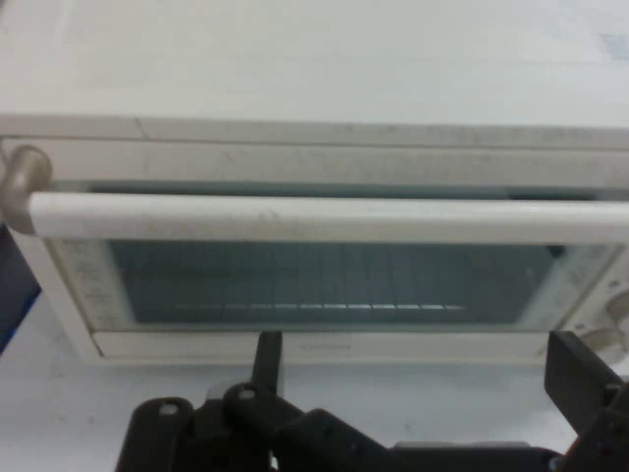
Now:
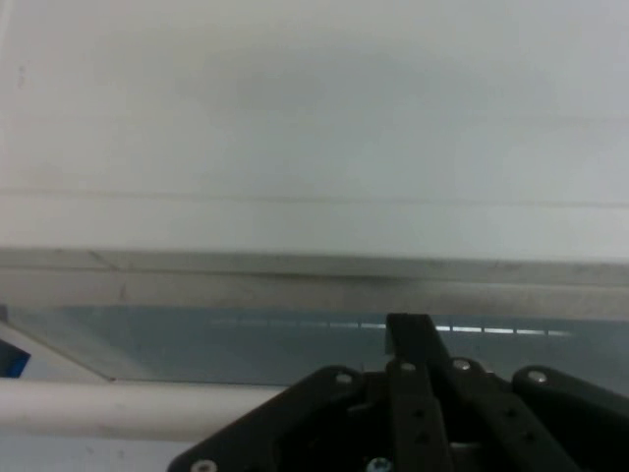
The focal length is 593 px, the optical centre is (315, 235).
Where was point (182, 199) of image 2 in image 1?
[193, 93]
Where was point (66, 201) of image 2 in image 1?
[116, 93]
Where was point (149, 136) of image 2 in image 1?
[169, 63]
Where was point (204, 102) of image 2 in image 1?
[204, 47]
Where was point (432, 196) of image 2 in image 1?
[350, 93]
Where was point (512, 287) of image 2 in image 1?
[401, 150]
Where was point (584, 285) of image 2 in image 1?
[443, 147]
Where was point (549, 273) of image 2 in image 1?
[422, 135]
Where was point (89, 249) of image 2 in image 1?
[134, 117]
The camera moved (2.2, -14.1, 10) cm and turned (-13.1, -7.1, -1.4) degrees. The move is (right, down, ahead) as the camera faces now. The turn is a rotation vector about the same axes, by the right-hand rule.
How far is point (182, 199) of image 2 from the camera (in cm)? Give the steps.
Same point in image 1: (193, 93)
Lens distortion: small
With the camera's turn undone = (193, 93) rotated by (13.1, 7.1, 1.4) degrees = (267, -60)
Parallax in y = -60 − 199 = -259 px
Pixels from centre = -60 − 235 = -295 px
Depth = (focal length × move down − pixels from centre × move ahead) ÷ parallax = (593 × (-14.1) − (-295) × 10) ÷ (-259) = (-8361.3 − (-2950)) ÷ (-259) = -5411.3 ÷ (-259) = 20.9 cm
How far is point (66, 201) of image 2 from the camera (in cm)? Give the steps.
Same point in image 1: (116, 93)
Lens distortion: small
With the camera's turn undone = (116, 93) rotated by (13.1, 7.1, 1.4) degrees = (187, -58)
Parallax in y = -58 − 201 = -259 px
Pixels from centre = -58 − 235 = -293 px
Depth = (focal length × move down − pixels from centre × move ahead) ÷ parallax = (593 × (-14.1) − (-293) × 10) ÷ (-259) = (-8361.3 − (-2930)) ÷ (-259) = -5431.3 ÷ (-259) = 21.0 cm
